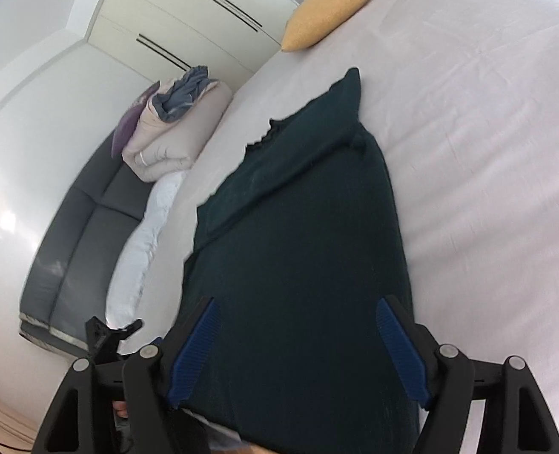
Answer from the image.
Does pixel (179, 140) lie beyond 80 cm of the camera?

yes

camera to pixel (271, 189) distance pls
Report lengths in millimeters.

379 mm

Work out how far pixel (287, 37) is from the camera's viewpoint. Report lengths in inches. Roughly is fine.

26 in

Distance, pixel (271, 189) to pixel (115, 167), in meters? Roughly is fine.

1.66 m

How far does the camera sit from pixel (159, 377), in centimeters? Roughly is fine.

6 cm

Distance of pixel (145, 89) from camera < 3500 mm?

yes

